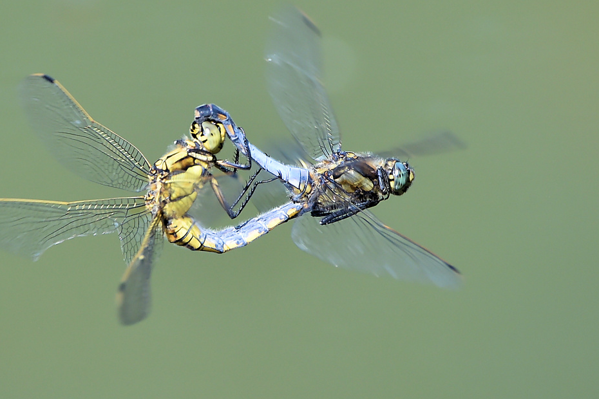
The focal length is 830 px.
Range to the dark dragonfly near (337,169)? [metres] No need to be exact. I'd say 0.18 m.
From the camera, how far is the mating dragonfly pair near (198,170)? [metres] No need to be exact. Maybe 0.16 m.
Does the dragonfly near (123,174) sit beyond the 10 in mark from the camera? No.
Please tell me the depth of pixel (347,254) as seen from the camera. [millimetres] Depth: 186 mm.
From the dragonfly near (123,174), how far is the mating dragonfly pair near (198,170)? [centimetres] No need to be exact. It's about 2 cm.
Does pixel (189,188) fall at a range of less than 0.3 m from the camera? Yes.
